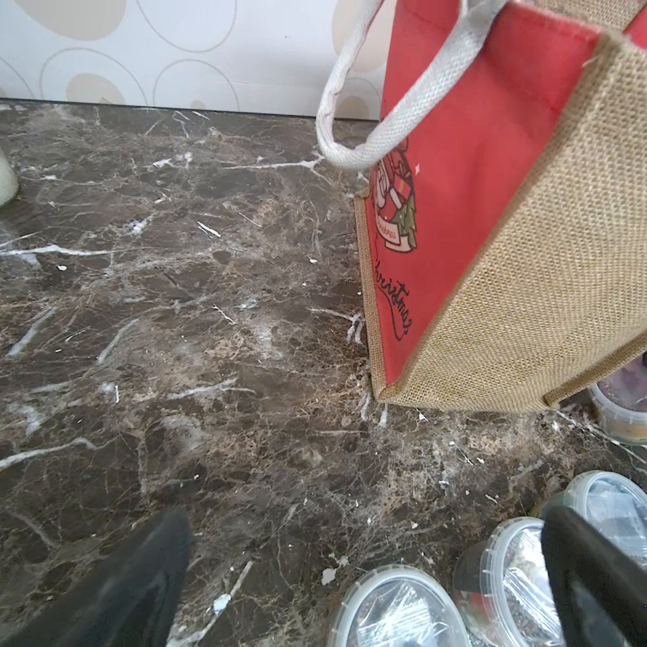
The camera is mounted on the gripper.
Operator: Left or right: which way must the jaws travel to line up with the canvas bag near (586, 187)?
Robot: right
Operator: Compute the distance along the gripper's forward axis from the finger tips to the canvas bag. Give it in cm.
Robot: ~10.7cm
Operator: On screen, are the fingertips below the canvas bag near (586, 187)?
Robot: yes
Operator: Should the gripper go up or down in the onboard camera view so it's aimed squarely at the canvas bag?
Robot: up
